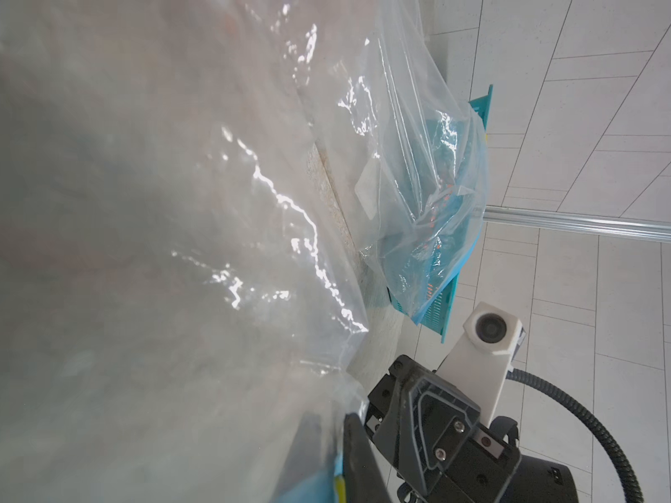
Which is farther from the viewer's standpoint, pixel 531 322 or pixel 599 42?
pixel 531 322

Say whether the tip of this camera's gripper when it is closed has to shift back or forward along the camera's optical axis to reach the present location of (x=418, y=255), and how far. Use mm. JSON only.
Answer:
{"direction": "forward", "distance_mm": 175}

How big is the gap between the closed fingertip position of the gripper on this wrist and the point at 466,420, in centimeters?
11.3

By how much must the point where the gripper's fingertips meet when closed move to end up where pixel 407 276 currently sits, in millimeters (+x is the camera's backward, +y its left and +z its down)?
(-186, -70, -28)

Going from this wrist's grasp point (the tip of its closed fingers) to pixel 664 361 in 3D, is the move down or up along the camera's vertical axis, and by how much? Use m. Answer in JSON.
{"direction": "down", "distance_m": 0.164}

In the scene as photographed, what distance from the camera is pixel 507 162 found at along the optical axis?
0.67 meters

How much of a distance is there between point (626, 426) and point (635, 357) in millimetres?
136

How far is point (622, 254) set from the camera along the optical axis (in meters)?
0.68

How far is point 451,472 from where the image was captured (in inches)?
6.31

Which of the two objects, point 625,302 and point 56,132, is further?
point 625,302

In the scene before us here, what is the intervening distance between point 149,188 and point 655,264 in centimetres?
99.1

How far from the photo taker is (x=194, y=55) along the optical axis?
7.4cm

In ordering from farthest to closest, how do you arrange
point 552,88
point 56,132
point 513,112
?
point 513,112 → point 552,88 → point 56,132

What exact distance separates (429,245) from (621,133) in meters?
0.55

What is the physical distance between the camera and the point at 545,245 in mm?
750

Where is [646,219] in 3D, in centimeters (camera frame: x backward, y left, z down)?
(-65.4, -73.1, -6.9)

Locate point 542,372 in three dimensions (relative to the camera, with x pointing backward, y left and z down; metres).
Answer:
(-0.638, -0.479, 0.262)

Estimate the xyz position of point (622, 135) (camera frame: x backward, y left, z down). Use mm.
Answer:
(-519, -531, -201)

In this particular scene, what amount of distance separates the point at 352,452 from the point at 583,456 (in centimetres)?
77.1

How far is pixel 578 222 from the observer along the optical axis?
715mm

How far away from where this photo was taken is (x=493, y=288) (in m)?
0.75

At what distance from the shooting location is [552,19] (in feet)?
1.39

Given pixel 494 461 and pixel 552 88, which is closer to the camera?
pixel 494 461

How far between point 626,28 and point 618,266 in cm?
51.0

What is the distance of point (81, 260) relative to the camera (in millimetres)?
76

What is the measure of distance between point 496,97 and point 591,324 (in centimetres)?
53.2

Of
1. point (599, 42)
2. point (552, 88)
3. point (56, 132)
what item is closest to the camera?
point (56, 132)
